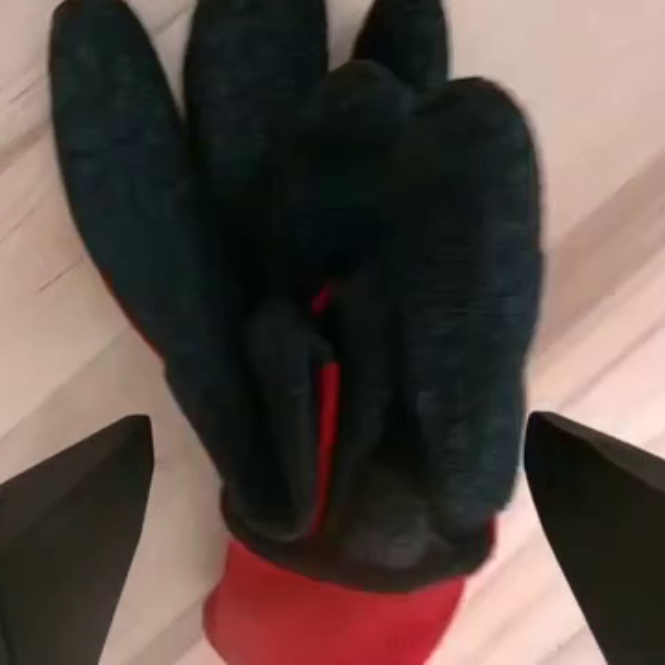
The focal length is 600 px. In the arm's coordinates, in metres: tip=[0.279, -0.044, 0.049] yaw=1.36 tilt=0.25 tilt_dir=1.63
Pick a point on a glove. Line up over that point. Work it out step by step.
Glove: at (309, 224)
Going straight down, the gripper lands at: (328, 420)
Gap right in the picture ≈ -0.003 m
Gap up in the picture ≈ 0.037 m
Picture right, in the arm's axes = (cos(yaw), sin(yaw)) = (cos(1.36), sin(1.36)) = (0.209, 0.978)
Picture up, in the arm's axes = (-sin(yaw), cos(yaw)) = (-0.978, 0.209)
Move = gap right × picture right + gap up × picture up = -0.003 × (0.209, 0.978) + 0.037 × (-0.978, 0.209) = (-0.037, 0.005) m
Target = tip + move = (0.279, -0.044) + (-0.037, 0.005) = (0.242, -0.039) m
Distance to move = √((-0.037)² + 0.005²) = 0.037 m
Already lined up (within 0.02 m)? 0.037 ≥ 0.02, so no
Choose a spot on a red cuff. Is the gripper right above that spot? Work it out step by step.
Red cuff: at (283, 619)
Going straight down, the gripper lands at: (328, 420)
Gap right in the picture ≈ -0.008 m
Gap up in the picture ≈ -0.051 m
Picture right, in the arm's axes = (cos(yaw), sin(yaw)) = (cos(1.36), sin(1.36)) = (0.209, 0.978)
Picture up, in the arm's axes = (-sin(yaw), cos(yaw)) = (-0.978, 0.209)
Move = gap right × picture right + gap up × picture up = -0.008 × (0.209, 0.978) + (-0.051) × (-0.978, 0.209) = (0.048, -0.018) m
Target = tip + move = (0.279, -0.044) + (0.048, -0.018) = (0.327, -0.062) m
Distance to move = √(0.048² + (-0.018)²) = 0.051 m
Lined up (within 0.02 m)? 0.051 ≥ 0.02, so no
